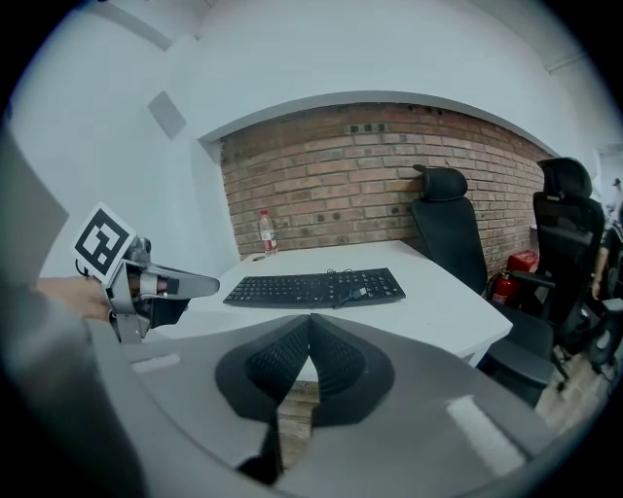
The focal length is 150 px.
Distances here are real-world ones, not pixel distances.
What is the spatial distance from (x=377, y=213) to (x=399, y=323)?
550 mm

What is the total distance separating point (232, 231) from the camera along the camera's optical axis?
792mm

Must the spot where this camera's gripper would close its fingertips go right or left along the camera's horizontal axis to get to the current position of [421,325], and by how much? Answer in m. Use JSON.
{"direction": "right", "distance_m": 0.202}

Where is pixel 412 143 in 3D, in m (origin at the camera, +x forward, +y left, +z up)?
(0.549, -0.489, 0.489)

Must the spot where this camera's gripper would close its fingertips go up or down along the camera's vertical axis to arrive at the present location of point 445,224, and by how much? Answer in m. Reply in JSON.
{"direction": "up", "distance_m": 0.131}

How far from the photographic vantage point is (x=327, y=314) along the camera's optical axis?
28.6cm

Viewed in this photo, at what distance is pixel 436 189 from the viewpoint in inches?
17.46

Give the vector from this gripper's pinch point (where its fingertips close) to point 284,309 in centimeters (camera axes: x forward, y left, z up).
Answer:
(21.0, 5.4, -9.7)

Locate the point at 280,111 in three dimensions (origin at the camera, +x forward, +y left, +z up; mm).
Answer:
(516, 135, 590)

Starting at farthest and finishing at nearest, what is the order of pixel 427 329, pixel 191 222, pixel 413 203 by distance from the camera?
1. pixel 191 222
2. pixel 413 203
3. pixel 427 329

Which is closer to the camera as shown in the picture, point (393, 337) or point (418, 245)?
point (393, 337)

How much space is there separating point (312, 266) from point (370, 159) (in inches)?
21.73

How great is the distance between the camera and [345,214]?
0.688 m

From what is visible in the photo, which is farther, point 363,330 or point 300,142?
point 300,142

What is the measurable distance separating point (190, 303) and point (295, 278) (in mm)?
347

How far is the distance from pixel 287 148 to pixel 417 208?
62.4cm

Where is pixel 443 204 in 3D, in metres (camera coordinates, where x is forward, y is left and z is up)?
(0.474, -0.541, 0.162)

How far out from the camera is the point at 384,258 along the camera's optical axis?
505 mm

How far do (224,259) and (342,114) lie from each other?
3.096 feet

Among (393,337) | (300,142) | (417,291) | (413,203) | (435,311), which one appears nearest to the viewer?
(393,337)

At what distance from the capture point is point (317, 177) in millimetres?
660

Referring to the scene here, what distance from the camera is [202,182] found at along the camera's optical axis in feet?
1.967

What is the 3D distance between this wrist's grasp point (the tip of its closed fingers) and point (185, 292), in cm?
14.1

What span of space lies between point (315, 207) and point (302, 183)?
0.135 metres

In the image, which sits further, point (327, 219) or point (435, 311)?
point (327, 219)

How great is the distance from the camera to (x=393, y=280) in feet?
1.051

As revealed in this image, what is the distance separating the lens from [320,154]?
0.629m
